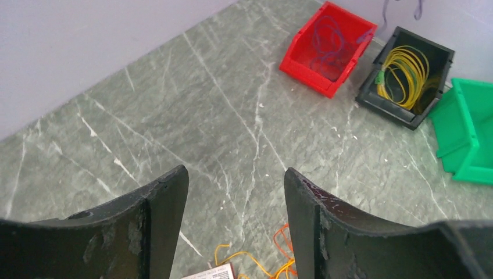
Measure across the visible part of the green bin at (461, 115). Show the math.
Actual span: about 18.3 cm
Edge pixels: (461, 79), (461, 180)
Span in pixels = 180 - 79 = 101 px
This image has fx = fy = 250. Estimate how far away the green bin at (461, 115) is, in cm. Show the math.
Distance = focal length * actual span / span in pixels = 250 * 18.3 / 101 = 45.3 cm
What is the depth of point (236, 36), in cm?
56.7
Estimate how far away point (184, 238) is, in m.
0.375
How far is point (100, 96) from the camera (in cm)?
47.2
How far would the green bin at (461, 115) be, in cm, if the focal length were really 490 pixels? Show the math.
Distance = focal length * actual span / span in pixels = 490 * 18.3 / 101 = 88.8 cm
